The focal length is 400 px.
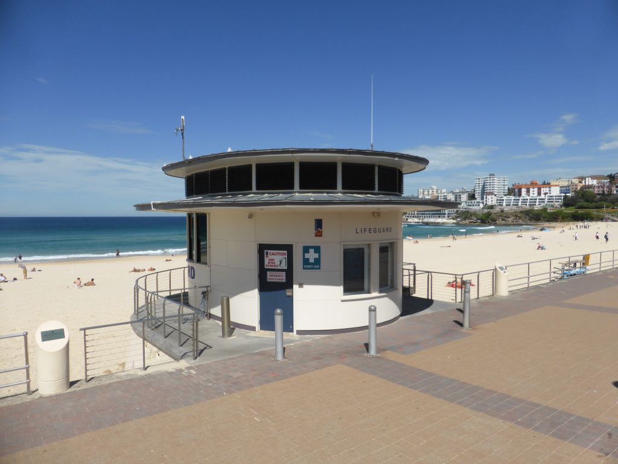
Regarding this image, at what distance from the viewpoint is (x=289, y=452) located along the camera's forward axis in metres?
4.52

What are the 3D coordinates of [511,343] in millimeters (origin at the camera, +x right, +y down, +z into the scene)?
(4289, 2359, 8453)

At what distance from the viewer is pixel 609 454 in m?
4.41

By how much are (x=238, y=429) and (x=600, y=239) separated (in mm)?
67488

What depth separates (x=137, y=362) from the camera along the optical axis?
9188mm

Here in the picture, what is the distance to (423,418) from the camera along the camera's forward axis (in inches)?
206

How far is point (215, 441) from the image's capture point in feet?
15.6

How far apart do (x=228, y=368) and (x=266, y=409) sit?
178 cm

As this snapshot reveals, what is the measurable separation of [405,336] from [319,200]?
3748 millimetres

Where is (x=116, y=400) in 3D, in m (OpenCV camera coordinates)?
(-2.82, 2.46, 5.84)

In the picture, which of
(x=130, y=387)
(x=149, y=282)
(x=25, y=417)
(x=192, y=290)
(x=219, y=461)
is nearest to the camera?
(x=219, y=461)

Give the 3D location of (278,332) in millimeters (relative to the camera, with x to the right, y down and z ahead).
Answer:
(-572, 1886, 7488)

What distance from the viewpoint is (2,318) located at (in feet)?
49.9

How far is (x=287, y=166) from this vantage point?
9.24 metres

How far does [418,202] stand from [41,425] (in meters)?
7.41

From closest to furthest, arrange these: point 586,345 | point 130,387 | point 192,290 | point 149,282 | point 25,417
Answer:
1. point 25,417
2. point 130,387
3. point 586,345
4. point 192,290
5. point 149,282

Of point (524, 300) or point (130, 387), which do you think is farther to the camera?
point (524, 300)

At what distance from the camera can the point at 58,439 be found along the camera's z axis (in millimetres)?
4789

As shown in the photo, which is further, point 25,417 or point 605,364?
point 605,364

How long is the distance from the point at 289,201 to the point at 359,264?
2912mm

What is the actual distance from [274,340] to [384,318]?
9.74 ft

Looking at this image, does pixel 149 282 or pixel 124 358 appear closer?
pixel 124 358

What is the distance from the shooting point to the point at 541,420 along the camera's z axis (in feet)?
17.0
